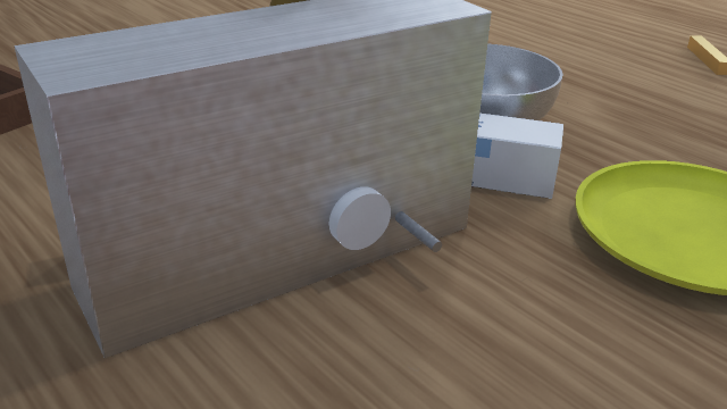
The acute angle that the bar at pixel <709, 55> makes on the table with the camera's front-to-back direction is 0°.
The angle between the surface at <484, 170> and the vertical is 0°.
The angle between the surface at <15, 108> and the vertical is 0°.
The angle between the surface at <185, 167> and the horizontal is 90°.
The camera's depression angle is 32°.
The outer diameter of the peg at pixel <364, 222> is 3.1 cm.
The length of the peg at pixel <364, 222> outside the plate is 0.8 cm.
